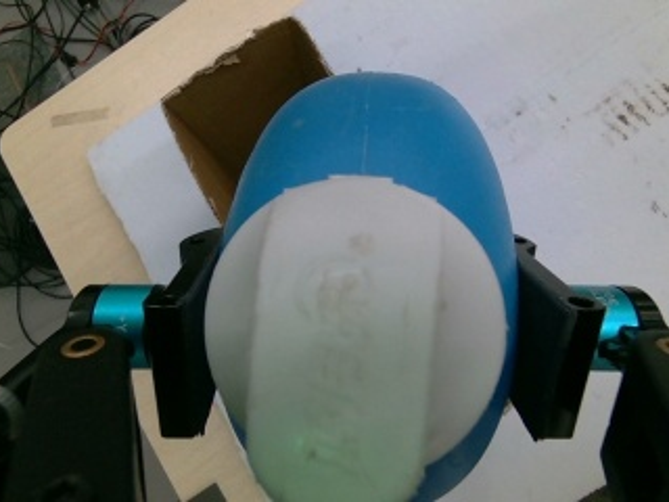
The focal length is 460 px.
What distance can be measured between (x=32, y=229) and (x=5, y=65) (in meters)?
0.52

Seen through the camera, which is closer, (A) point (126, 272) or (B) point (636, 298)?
(B) point (636, 298)

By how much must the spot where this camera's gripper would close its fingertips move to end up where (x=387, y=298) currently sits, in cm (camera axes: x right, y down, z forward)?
(0.3, -0.1, -5.5)

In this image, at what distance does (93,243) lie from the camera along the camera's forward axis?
0.46m

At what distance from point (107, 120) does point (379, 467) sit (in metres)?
0.51

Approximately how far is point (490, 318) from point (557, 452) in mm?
386

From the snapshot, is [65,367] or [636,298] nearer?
[65,367]

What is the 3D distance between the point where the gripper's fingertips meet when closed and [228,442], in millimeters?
362

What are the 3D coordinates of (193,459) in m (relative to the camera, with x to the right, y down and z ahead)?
(-0.133, 0.196, 0.418)

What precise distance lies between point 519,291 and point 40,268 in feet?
4.47

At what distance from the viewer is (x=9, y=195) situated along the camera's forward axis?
1.14m

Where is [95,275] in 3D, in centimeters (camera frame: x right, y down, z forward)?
(-24.8, 2.5, 45.6)

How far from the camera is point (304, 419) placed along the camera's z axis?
0.188 ft

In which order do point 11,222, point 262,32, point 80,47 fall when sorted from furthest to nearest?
point 80,47 → point 11,222 → point 262,32

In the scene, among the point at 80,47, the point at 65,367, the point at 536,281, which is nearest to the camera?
the point at 65,367

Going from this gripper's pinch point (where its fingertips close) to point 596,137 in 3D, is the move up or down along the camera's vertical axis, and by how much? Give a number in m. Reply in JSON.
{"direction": "up", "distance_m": 0.107}

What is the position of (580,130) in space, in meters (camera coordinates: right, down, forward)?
(0.215, -0.106, 0.408)

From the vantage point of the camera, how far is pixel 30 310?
3.872 feet

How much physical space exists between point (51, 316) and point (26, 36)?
809mm

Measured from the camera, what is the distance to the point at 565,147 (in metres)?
0.41

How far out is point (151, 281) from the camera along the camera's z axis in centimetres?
43.6

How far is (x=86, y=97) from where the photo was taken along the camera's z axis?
0.48 metres

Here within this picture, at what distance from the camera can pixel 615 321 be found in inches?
3.36

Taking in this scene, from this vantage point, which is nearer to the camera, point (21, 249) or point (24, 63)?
point (21, 249)

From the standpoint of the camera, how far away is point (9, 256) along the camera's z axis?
116.5cm

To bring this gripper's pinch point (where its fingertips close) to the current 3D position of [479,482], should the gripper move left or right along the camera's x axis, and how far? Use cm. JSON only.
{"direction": "right", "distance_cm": 11.8}

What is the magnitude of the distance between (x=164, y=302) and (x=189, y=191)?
38.4cm
